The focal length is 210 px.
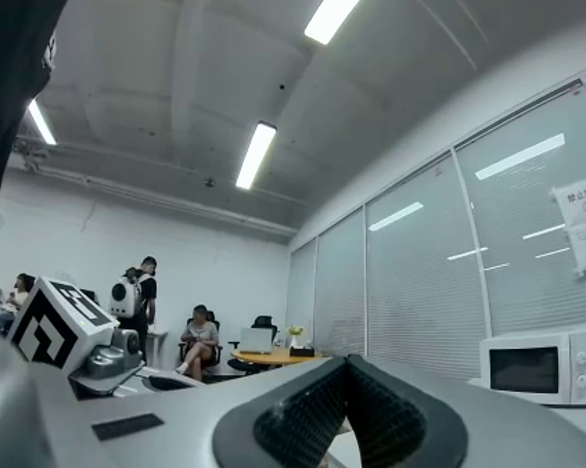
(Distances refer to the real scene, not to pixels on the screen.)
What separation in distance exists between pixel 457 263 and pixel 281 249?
3176 mm

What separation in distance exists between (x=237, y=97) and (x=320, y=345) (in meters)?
3.224

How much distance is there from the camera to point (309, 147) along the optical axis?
9.786 ft

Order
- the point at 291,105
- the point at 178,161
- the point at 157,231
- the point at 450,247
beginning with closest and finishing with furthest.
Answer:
the point at 450,247
the point at 291,105
the point at 157,231
the point at 178,161

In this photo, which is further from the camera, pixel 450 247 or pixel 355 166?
pixel 355 166

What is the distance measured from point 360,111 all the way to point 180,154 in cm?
300.3

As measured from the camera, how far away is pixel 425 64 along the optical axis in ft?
5.151

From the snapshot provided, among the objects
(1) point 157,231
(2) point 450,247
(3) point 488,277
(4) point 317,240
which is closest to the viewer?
(3) point 488,277

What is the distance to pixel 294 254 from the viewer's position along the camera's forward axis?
369.2cm

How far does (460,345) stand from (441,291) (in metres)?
0.364

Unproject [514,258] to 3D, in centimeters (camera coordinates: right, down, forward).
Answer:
(112.4, 10.4, 69.8)

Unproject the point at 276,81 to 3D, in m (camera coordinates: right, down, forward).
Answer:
(-0.273, -1.796, 2.269)

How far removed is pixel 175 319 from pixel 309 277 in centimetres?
216.0

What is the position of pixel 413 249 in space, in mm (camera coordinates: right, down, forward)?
(888, 110, 1384)

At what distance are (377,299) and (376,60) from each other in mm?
2391

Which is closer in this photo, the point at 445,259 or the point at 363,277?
the point at 445,259

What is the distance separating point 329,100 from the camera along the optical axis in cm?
229.6

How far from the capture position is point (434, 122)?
1.447 meters

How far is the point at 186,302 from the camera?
315.1 cm

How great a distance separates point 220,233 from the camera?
12.183 feet

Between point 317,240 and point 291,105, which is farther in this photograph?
point 317,240

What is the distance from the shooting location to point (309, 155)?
122.71 inches

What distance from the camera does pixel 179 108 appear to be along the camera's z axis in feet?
8.947
